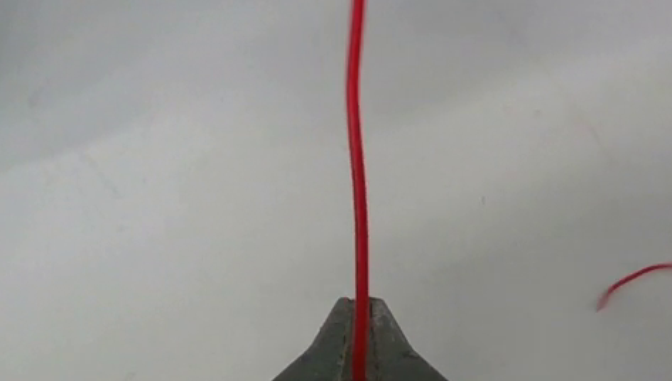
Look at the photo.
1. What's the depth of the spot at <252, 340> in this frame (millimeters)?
About 259 millimeters.
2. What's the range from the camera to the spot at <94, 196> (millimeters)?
It's about 306 millimeters away.
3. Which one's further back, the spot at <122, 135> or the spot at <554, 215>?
It would be the spot at <122, 135>.
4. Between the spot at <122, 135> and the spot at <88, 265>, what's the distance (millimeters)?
They're about 73 millimeters apart.
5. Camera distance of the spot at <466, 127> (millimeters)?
Maybe 305 millimeters.
